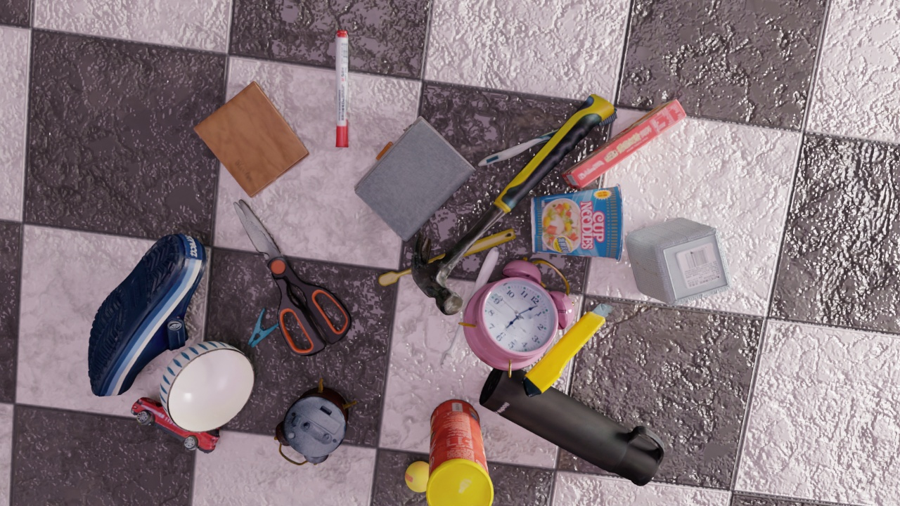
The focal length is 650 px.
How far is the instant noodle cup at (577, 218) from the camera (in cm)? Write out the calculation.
Opposite edges: (531, 222), (622, 222)
True size across the view ≈ 11.5 cm
Size in pixels = 622 - 531 = 91 px
Distance from the camera = focal length * true size / size in pixels = 650 * 11.5 / 91 = 82.1 cm
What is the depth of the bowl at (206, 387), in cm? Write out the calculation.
Opposite edges: (159, 385), (253, 385)
True size across the view ≈ 12.1 cm
Size in pixels = 253 - 159 = 94 px
Distance from the camera = focal length * true size / size in pixels = 650 * 12.1 / 94 = 83.7 cm
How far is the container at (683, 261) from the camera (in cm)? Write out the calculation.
Opposite edges: (632, 273), (720, 250)
True size across the view ≈ 11.3 cm
Size in pixels = sqrt((720 - 632)^2 + (273 - 250)^2) = 91 px
Distance from the camera = focal length * true size / size in pixels = 650 * 11.3 / 91 = 80.7 cm
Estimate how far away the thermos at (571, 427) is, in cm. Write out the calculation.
Opposite edges: (484, 383), (659, 465)
True size across the view ≈ 25.5 cm
Size in pixels = sqrt((659 - 484)^2 + (465 - 383)^2) = 193 px
Distance from the camera = focal length * true size / size in pixels = 650 * 25.5 / 193 = 85.9 cm
